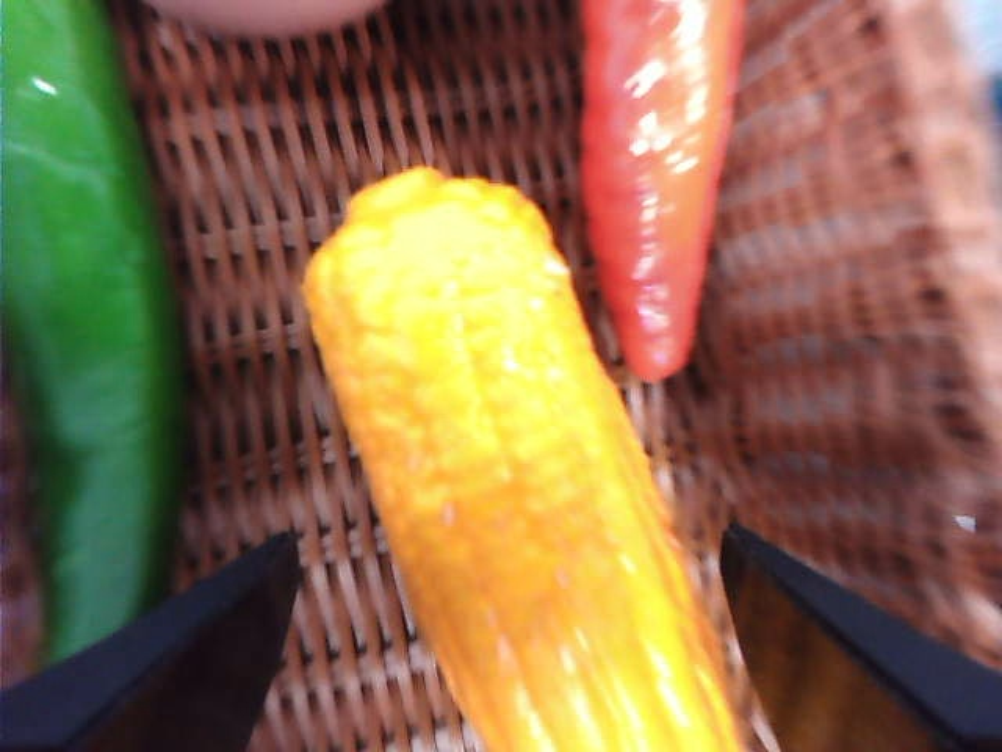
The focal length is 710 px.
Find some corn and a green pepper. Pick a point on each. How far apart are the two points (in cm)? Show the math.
Corn: pixel (537, 552), depth ≈ 10.8 cm
Green pepper: pixel (91, 332), depth ≈ 12.6 cm
Gap across the image ≈ 8.5 cm
Depth gap = 12.6 − 10.8 = 1.8 cm
Distance = √(gap across the image² + depth gap²) = √(8.5² + 1.8²) = 8.7 cm
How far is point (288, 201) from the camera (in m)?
0.156
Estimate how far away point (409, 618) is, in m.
0.156
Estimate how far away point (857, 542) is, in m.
0.138
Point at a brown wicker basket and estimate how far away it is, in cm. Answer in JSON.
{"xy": [830, 419], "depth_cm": 13.7}
